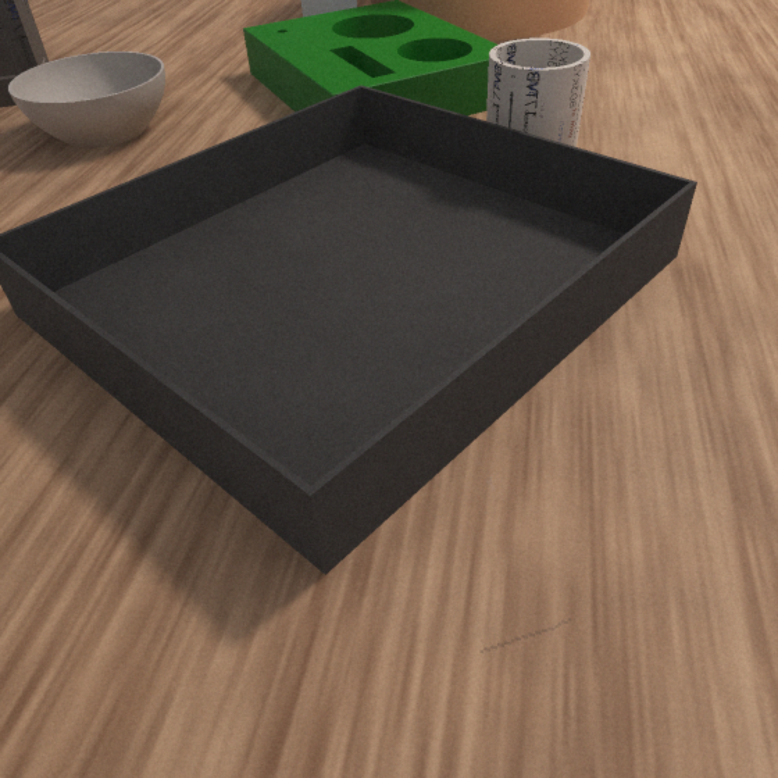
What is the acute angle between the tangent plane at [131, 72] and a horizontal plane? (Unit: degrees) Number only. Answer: 68
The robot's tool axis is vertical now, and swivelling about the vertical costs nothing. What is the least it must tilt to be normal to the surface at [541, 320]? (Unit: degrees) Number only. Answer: 89
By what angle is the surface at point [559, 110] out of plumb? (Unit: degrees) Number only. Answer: 1
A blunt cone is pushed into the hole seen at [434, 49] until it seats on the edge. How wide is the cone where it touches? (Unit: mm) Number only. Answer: 44
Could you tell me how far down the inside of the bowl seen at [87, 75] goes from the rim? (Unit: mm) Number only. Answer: 25
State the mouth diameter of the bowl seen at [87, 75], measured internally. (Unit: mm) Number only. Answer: 80
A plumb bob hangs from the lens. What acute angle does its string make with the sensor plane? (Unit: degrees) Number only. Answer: 42
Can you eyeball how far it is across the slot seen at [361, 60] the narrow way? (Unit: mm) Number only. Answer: 15
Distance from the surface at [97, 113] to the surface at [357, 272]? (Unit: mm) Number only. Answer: 190
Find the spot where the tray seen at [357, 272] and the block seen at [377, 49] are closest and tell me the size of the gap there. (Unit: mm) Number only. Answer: 6
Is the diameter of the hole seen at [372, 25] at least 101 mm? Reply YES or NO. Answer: NO
